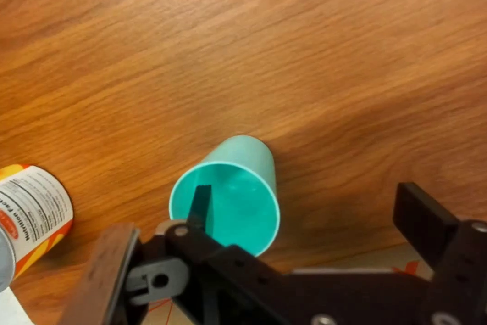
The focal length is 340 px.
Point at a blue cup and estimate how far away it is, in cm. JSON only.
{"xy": [219, 171], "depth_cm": 21.0}
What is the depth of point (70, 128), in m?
0.22
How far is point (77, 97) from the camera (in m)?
0.21
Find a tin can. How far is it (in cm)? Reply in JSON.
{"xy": [11, 208], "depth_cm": 19.3}
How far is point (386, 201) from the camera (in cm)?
20.3
